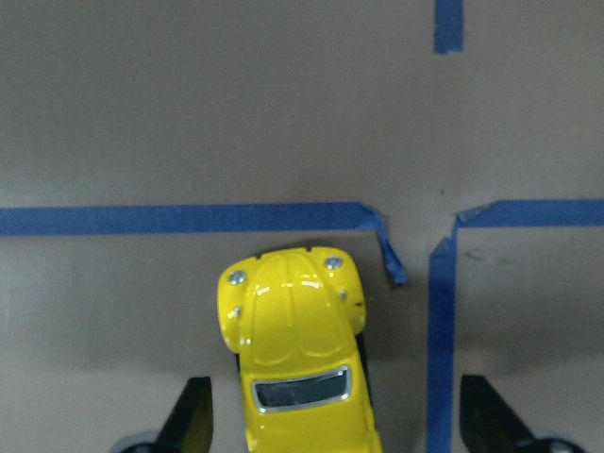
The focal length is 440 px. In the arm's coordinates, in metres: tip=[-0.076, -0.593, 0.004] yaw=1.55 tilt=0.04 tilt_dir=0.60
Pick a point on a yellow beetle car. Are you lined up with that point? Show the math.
Yellow beetle car: pixel (293, 358)
Where the gripper would land: (338, 385)
Offset right in the picture ≈ -0.015 m
Offset up in the picture ≈ 0.021 m
Picture right, in the arm's axes = (cos(yaw), sin(yaw)) = (cos(1.55), sin(1.55)) = (0.021, 1.000)
Picture up, in the arm's axes = (-sin(yaw), cos(yaw)) = (-1.000, 0.021)
Move = offset right × picture right + offset up × picture up = -0.015 × (0.021, 1.000) + 0.021 × (-1.000, 0.021) = (-0.021, -0.015) m
Goal = tip + move = (-0.076, -0.593) + (-0.021, -0.015) = (-0.097, -0.608) m
Length of the move = √((-0.021)² + (-0.015)²) = 0.026 m
Lined up (within 0.02 m)? 0.026 ≥ 0.02, so no
